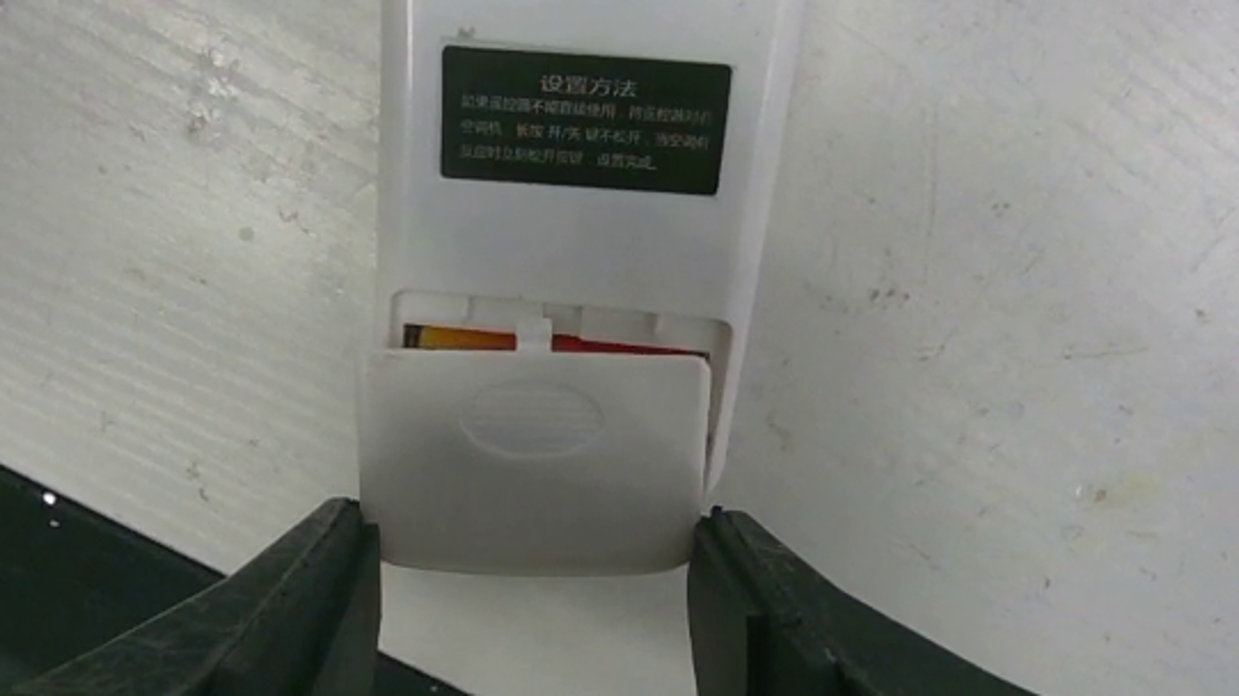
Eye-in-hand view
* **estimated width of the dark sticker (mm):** 17
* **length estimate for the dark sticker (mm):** 37
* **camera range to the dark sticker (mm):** 129
